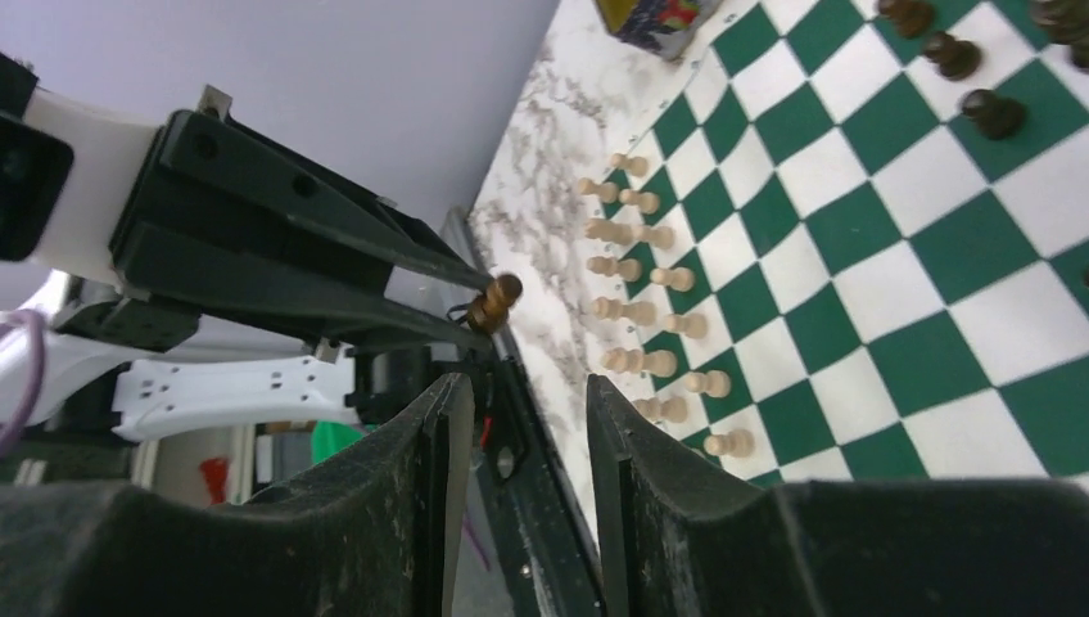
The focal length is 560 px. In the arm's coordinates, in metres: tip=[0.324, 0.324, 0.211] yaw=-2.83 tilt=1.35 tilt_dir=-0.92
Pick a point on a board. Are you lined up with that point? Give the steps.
Board: at (882, 247)
Spot straight below the gripper: (896, 418)
Gap right in the picture ≈ 0.011 m, after correcting for the viewing angle (in raw pixels, the point is left of the landing spot)
Gap up in the picture ≈ 0.079 m
Picture right, in the arm's axes = (cos(yaw), sin(yaw)) = (cos(-2.83), sin(-2.83)) = (-0.952, -0.307)
Picture up, in the arm's axes = (-sin(yaw), cos(yaw)) = (0.307, -0.952)
Move = gap right × picture right + gap up × picture up = 0.011 × (-0.952, -0.307) + 0.079 × (0.307, -0.952) = (0.014, -0.079) m
Goal = tip + move = (0.324, 0.324) + (0.014, -0.079) = (0.338, 0.245) m
Distance to move = √(0.014² + (-0.079)²) = 0.080 m
Lined up (within 0.02 m)? 0.080 ≥ 0.02, so no
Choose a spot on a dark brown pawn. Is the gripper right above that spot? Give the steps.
Dark brown pawn: at (954, 54)
Spot straight below the gripper: (896, 418)
Gap right in the picture ≈ 0.061 m
Gap up in the picture ≈ 0.144 m
Picture right, in the arm's axes = (cos(yaw), sin(yaw)) = (cos(-2.83), sin(-2.83)) = (-0.952, -0.307)
Picture up, in the arm's axes = (-sin(yaw), cos(yaw)) = (0.307, -0.952)
Move = gap right × picture right + gap up × picture up = 0.061 × (-0.952, -0.307) + 0.144 × (0.307, -0.952) = (-0.014, -0.156) m
Goal = tip + move = (0.324, 0.324) + (-0.014, -0.156) = (0.310, 0.168) m
Distance to move = √((-0.014)² + (-0.156)²) = 0.157 m
Lined up (within 0.02 m)? 0.157 ≥ 0.02, so no
